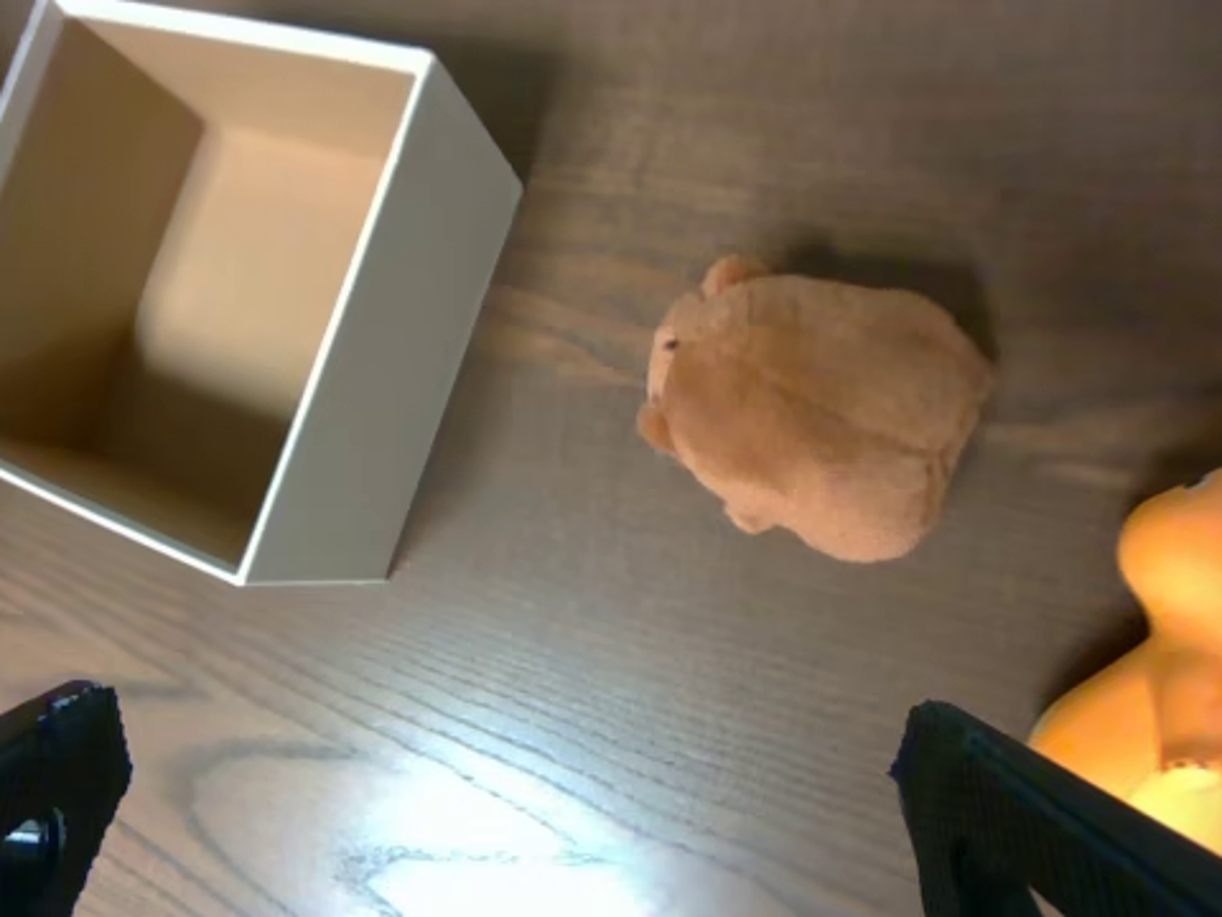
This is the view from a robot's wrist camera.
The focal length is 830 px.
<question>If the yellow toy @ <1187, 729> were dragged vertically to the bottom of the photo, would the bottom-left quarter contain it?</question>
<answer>no</answer>
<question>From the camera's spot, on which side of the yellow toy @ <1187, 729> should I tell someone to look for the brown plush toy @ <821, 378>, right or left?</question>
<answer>left</answer>
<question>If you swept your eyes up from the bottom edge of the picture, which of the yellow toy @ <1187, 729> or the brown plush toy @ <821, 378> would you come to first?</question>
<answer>the yellow toy</answer>
